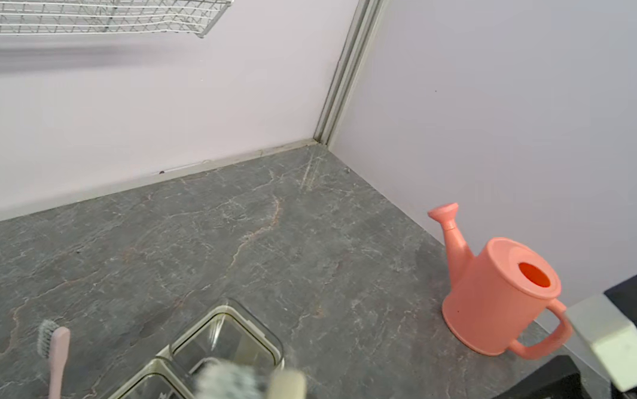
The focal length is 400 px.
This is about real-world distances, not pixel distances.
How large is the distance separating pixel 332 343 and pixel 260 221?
0.683ft

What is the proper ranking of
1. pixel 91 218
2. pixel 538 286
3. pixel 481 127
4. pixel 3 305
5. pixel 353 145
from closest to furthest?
pixel 3 305
pixel 91 218
pixel 538 286
pixel 481 127
pixel 353 145

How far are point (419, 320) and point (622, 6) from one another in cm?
46.9

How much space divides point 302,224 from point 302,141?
0.891 feet

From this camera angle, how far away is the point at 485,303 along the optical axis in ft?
1.778

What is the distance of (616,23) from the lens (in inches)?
23.01

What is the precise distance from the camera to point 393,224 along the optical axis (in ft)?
2.404

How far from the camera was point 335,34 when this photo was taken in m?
0.775

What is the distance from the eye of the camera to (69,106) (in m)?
0.479

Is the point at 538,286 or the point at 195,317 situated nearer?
the point at 195,317

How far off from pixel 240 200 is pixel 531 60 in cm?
48.7

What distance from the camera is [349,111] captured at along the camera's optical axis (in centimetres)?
86.8

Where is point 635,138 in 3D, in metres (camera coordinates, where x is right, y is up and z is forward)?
(0.421, 0.078, 0.600)

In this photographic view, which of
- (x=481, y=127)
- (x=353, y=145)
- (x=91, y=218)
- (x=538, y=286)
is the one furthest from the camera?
(x=353, y=145)

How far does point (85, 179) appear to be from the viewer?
0.548 m

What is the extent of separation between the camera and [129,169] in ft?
1.957

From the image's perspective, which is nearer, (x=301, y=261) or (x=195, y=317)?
(x=195, y=317)

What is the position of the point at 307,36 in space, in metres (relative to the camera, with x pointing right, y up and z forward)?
(-0.024, 0.274, 0.723)

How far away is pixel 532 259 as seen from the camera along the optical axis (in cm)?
56.0

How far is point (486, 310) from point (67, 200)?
22.47 inches

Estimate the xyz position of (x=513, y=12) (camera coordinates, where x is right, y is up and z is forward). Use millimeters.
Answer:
(291, 266, 652)

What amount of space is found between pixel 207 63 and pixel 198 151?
0.489ft

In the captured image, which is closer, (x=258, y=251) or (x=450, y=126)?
(x=258, y=251)
